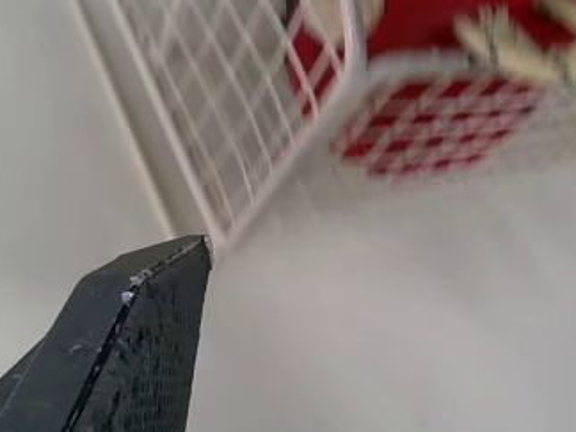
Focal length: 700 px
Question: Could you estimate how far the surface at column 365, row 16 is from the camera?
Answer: 5.2 inches.

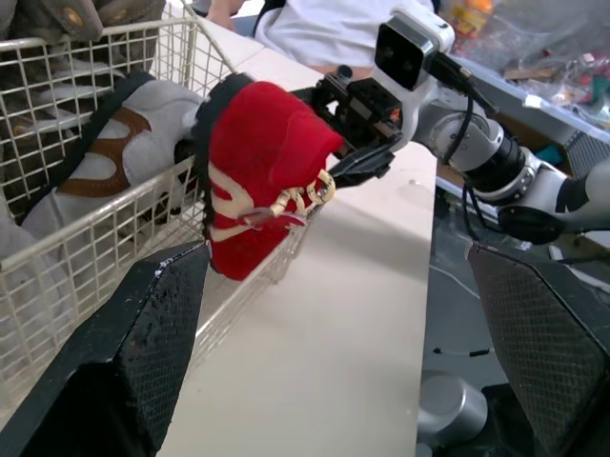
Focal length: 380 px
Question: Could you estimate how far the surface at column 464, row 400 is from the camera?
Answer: 17.2 inches.

